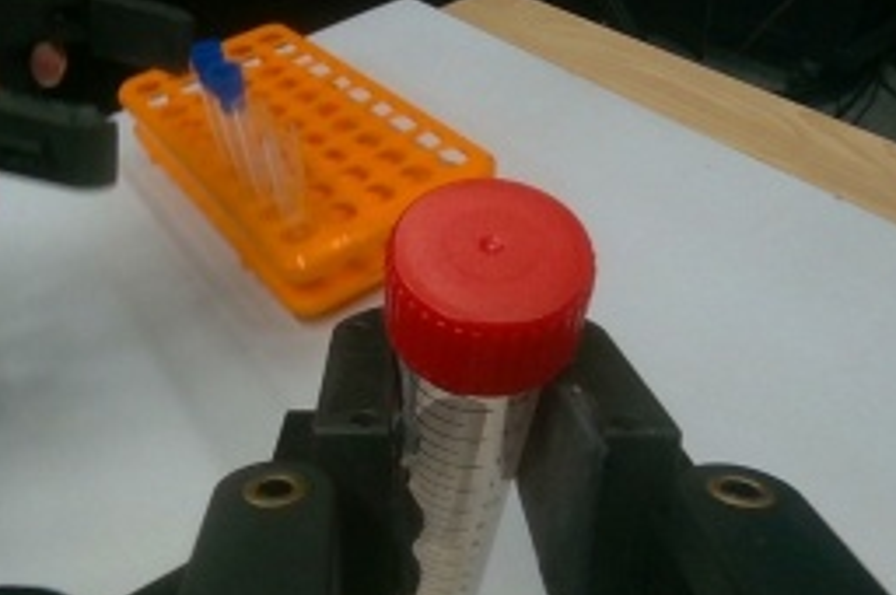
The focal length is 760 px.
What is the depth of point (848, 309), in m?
0.341
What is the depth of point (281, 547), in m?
0.063
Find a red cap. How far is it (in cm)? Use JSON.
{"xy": [488, 267], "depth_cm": 7.7}
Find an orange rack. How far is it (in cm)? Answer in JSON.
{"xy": [379, 152], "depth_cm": 39.5}
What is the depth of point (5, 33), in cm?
27.9
